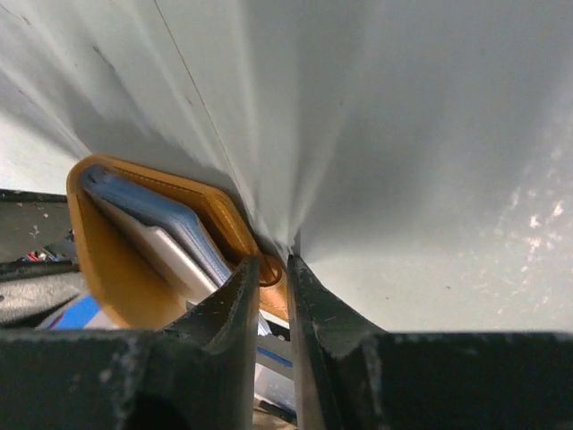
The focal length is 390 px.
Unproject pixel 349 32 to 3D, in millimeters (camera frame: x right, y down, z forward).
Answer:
(11, -31, 65)

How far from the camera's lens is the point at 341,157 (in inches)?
3.56

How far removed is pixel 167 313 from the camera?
7.01 inches

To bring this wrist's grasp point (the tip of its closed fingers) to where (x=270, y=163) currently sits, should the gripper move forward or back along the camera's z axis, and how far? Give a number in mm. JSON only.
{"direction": "back", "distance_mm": 44}

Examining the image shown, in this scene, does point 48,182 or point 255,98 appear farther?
point 48,182

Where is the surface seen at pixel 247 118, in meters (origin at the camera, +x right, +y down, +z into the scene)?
(-0.010, -0.024, 0.095)

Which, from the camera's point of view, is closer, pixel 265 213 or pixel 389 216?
pixel 389 216

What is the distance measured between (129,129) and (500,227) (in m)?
0.113

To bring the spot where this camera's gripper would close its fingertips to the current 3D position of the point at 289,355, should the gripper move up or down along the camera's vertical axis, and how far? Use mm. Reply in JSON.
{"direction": "down", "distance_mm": 86}

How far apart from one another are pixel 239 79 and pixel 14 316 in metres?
0.133

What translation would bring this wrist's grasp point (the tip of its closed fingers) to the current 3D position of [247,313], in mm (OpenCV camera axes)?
(-4, 5, -60)

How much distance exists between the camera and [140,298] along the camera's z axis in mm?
165

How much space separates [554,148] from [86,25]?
106 mm

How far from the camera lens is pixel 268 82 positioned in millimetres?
82

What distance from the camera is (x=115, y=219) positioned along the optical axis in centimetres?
15.1

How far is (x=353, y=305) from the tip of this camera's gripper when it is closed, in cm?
3.9

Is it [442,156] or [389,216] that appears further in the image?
[389,216]

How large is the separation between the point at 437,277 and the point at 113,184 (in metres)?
0.118

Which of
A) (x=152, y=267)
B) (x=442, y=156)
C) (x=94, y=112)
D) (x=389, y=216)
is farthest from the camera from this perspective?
(x=152, y=267)

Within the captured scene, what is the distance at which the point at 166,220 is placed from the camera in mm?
135

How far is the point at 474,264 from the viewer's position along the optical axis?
9.9 centimetres

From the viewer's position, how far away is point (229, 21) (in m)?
0.074

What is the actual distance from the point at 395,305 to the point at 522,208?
0.235 ft

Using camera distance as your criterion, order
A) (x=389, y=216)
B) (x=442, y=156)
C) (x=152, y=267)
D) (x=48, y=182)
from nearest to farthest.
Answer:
(x=442, y=156), (x=389, y=216), (x=152, y=267), (x=48, y=182)

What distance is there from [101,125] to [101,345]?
0.400 ft

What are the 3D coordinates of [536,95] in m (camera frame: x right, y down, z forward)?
(0.038, -0.018, 0.059)

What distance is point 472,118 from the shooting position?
0.067m
